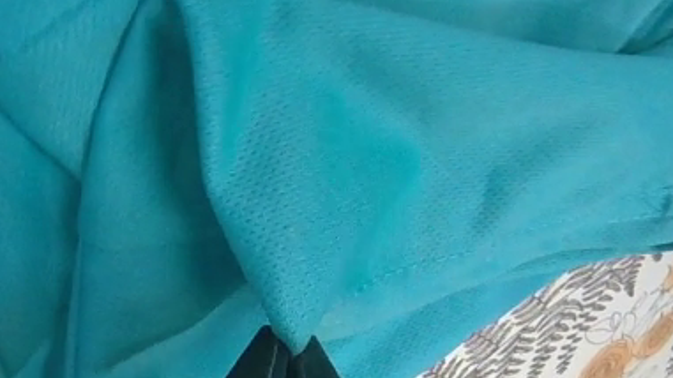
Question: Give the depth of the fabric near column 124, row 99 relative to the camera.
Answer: 12.6 centimeters

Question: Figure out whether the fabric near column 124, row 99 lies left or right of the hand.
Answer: left

